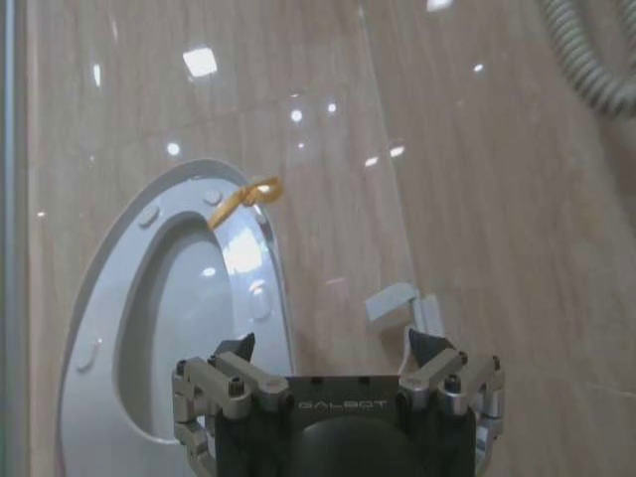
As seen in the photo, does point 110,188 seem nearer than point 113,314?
No

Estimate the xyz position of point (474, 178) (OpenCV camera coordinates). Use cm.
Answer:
(19.5, -6.3, 40.9)

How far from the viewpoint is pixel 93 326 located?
574 mm

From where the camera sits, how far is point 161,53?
101.1 centimetres

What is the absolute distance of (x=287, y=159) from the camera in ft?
3.123

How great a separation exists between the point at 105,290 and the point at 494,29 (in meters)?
0.680

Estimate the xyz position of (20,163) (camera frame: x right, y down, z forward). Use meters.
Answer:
(-0.899, -0.181, 0.955)

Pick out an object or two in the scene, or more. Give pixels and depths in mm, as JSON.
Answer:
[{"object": "lid", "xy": [112, 299], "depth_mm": 590}]

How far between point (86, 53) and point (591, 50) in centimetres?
127.4

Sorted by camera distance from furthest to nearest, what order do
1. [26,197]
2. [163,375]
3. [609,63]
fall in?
[26,197], [163,375], [609,63]

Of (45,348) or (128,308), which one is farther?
(45,348)

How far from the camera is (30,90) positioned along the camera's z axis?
0.998 metres

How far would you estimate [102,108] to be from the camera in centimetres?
99.1

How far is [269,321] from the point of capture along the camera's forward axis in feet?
1.646

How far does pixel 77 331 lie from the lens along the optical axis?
1.924ft

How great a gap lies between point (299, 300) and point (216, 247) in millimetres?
319

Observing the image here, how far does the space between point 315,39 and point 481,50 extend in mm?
758

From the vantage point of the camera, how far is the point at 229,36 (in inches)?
39.96
